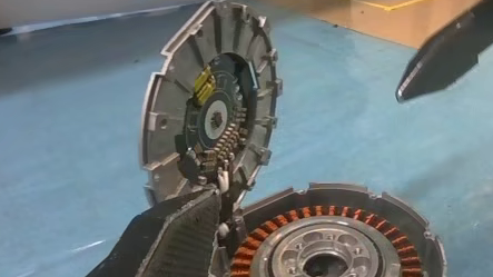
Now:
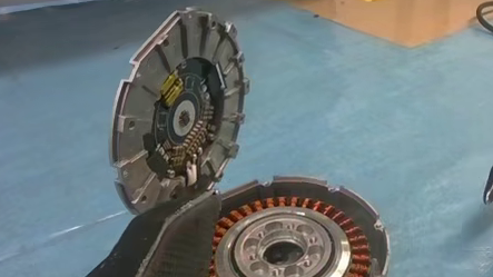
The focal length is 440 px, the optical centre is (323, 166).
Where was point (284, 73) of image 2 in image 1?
[308, 82]
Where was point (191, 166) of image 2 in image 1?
[223, 172]
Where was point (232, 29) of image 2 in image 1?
[266, 24]
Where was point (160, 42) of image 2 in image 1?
[194, 33]
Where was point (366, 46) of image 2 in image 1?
[390, 53]
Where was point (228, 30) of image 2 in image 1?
[262, 25]
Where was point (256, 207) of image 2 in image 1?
[292, 217]
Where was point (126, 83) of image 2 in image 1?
[158, 77]
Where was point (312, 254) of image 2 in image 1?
[357, 266]
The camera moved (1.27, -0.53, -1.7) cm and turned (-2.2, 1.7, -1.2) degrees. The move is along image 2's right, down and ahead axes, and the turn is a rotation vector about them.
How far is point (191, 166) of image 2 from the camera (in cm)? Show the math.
Match in image 1: (223, 172)
Lens distortion: small
Without the rotation = (223, 172) rotated by (2.2, -1.7, 1.2) degrees = (209, 153)
Disparity in x = 209 - 191 = 18 px
Pixels from centre = 209 - 323 = -114 px
Depth = (focal length · move right - pixels from centre · move ahead) / disparity = (440 · 1.27 - (-114) · (-1.7)) / 18 = (558.8 - 193.8) / 18 = 365 / 18 = 20.3 cm
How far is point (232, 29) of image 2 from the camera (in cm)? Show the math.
Match in image 1: (266, 24)
Lens distortion: small
Without the rotation = (266, 24) rotated by (2.2, -1.7, 1.2) degrees = (255, 3)
Disparity in y = 3 - 29 = -26 px
Pixels from centre = 3 - 166 = -163 px
Depth = (focal length · move down - pixels from centre · move ahead) / disparity = (440 · (-0.53) - (-163) · (-1.7)) / (-26) = (-233.2 - 277.1) / (-26) = -510.3 / (-26) = 19.6 cm
